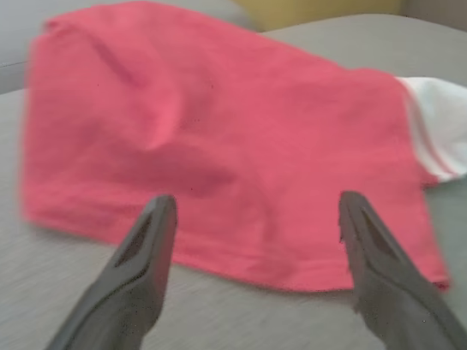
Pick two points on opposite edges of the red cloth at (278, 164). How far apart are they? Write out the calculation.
Physical size ≈ 24.0 cm
Opposite edges: (26, 92), (425, 206)
Size in pixels = √((425 - 26)² + (206 - 92)²) = 415 px
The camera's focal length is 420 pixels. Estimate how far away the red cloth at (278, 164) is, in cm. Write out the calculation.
Depth = focal length · physical size / size in pixels = 420 · 24.0 / 415 = 24.3 cm
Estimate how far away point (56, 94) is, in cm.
22.6
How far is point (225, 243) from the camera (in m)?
0.23
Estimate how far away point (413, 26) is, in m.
0.63
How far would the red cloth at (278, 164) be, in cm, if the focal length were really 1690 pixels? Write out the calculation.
Depth = focal length · physical size / size in pixels = 1690 · 24.0 / 415 = 97.7 cm
